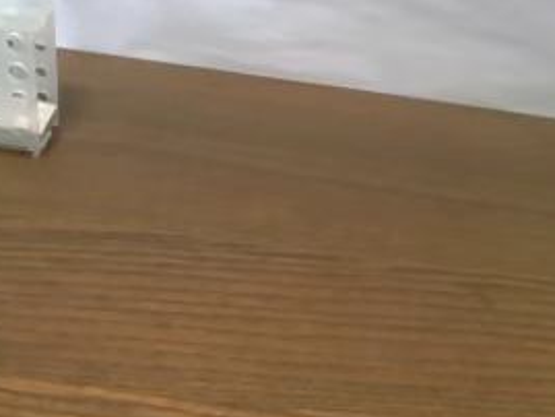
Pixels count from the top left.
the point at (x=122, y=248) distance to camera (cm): 39.0
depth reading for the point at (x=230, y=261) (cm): 39.5
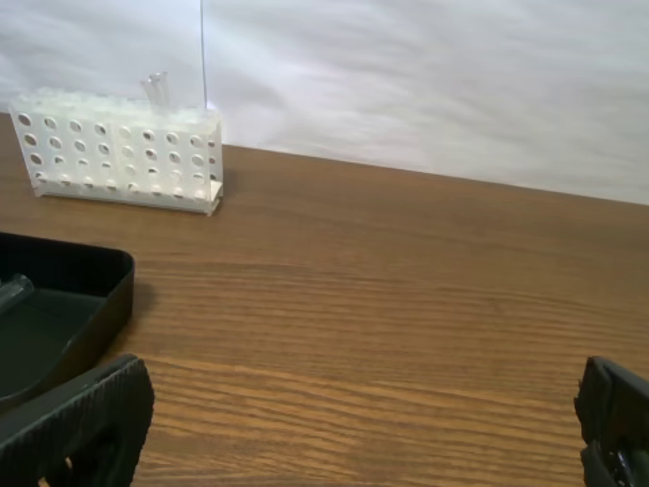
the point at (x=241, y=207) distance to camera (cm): 49.1
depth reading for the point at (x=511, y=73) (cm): 53.7
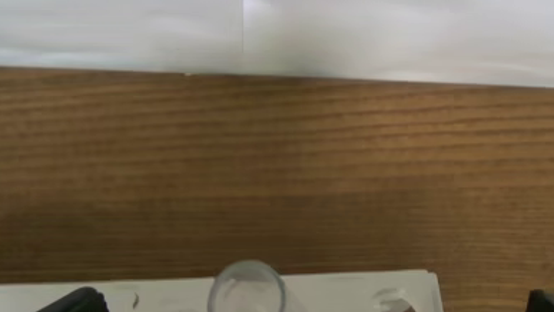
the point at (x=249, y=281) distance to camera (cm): 13.6
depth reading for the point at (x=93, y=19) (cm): 25.8
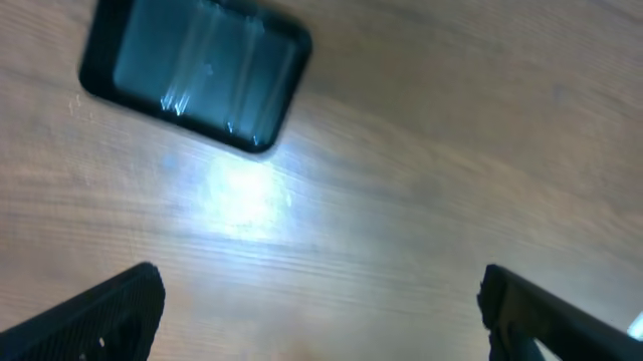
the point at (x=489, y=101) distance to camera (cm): 37.8
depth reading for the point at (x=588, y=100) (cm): 39.4
